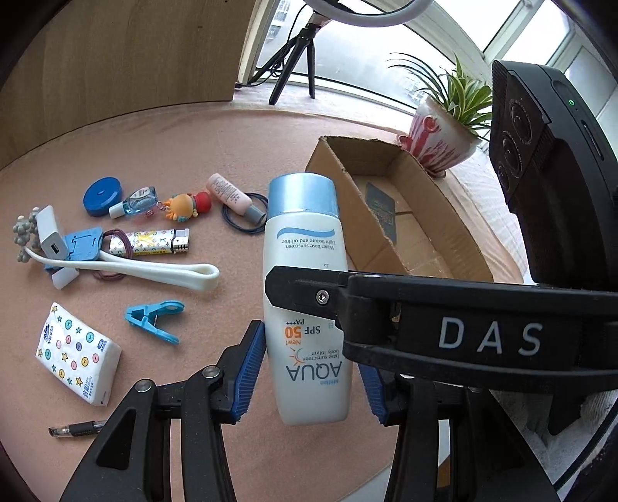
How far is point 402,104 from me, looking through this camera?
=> 69.8 cm
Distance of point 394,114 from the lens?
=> 63.4 cm
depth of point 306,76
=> 49.5 cm
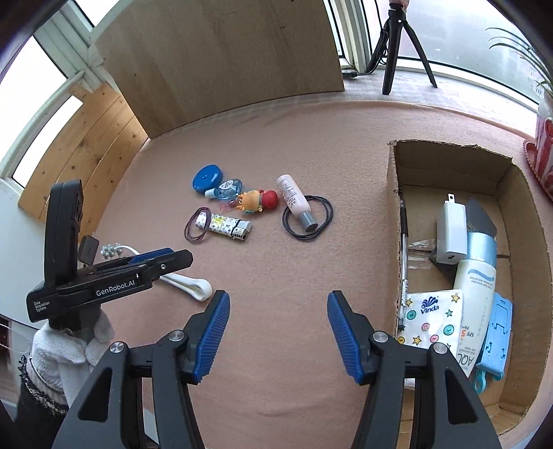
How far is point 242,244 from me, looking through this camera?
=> 24.2 cm
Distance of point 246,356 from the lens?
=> 18.7 cm
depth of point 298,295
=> 19.9 cm
